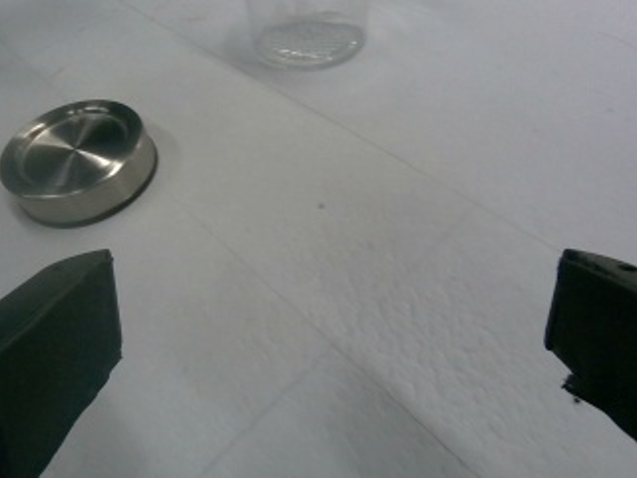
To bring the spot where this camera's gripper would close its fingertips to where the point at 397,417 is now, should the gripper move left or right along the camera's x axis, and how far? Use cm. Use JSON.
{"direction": "right", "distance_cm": 2.4}

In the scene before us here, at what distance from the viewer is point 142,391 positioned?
0.154 m

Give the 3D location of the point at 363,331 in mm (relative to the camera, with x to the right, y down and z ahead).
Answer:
(17, 35, 164)

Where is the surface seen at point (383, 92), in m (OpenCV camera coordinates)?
(0.037, -0.084, 0.249)

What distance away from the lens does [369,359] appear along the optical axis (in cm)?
15.8

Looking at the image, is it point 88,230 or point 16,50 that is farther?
point 16,50

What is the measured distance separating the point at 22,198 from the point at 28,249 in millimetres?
24

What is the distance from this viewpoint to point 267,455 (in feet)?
0.462

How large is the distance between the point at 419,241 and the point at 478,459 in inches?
3.31

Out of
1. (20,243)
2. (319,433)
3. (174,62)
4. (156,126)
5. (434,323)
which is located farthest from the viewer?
(174,62)

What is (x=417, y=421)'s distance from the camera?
14.5 centimetres

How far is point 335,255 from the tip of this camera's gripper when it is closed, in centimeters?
7.2

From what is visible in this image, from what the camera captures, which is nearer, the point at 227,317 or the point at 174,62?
the point at 227,317

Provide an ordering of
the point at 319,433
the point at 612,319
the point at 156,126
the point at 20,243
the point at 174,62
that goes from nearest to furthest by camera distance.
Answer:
the point at 612,319 → the point at 319,433 → the point at 20,243 → the point at 156,126 → the point at 174,62

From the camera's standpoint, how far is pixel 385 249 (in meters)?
0.186

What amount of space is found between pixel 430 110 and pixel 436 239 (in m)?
0.087

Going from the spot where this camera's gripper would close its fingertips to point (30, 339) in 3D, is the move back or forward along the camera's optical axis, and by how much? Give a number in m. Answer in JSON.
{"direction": "back", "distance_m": 0.055}

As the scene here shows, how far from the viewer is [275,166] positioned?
218mm

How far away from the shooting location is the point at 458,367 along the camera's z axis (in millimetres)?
156

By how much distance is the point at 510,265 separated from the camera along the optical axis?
179 millimetres

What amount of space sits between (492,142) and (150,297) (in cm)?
17.8

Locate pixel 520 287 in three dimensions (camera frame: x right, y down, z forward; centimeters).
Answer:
(7.8, 1.9, 17.3)

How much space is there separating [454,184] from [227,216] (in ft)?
0.350

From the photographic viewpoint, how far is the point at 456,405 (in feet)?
0.486

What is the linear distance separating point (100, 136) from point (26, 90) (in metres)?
0.111

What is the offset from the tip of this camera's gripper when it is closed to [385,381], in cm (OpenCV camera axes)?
(2.1, 4.4, 4.1)

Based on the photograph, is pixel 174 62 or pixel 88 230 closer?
pixel 88 230
